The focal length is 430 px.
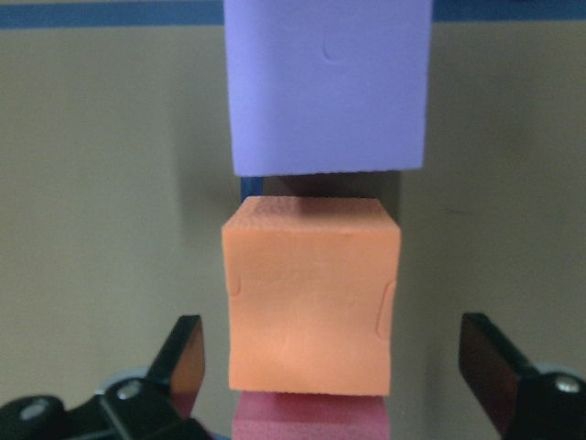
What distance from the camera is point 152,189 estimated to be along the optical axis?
19.8 centimetres

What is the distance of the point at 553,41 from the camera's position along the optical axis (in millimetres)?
176

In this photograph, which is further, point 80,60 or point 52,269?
point 52,269

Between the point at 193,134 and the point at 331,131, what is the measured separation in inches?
3.38

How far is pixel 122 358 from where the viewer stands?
219 mm

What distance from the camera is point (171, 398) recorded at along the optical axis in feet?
0.36

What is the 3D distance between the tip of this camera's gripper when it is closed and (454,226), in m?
0.08

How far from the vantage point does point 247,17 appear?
0.12m

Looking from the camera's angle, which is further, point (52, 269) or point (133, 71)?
point (52, 269)

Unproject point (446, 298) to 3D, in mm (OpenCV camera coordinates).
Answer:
(69, 38, 204)

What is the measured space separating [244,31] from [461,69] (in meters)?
0.10

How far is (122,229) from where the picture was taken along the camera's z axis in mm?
203

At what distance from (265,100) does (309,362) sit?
3.51 inches

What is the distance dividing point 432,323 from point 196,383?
4.74 inches

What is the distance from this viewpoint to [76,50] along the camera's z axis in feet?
0.61

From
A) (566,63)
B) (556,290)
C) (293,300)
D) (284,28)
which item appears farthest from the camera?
(556,290)

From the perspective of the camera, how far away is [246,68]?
4.92 inches

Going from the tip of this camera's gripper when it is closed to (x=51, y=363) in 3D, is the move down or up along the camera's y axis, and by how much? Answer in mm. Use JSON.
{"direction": "down", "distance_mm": 36}

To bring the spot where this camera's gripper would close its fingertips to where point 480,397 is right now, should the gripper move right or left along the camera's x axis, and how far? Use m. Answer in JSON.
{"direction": "right", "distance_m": 0.042}

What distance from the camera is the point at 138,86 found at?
187 millimetres

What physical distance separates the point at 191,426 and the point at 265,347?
0.231ft

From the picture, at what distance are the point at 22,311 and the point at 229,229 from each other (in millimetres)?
146

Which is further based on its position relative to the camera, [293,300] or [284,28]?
[293,300]

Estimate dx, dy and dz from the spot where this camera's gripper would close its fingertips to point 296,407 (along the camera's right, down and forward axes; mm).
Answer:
(-13, 35, 8)

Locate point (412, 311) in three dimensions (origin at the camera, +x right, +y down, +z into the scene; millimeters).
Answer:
(54, 45, 206)

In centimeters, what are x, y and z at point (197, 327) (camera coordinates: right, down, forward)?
(-3.3, 3.5, 13.7)

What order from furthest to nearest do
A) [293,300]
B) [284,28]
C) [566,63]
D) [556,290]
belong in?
1. [556,290]
2. [566,63]
3. [293,300]
4. [284,28]
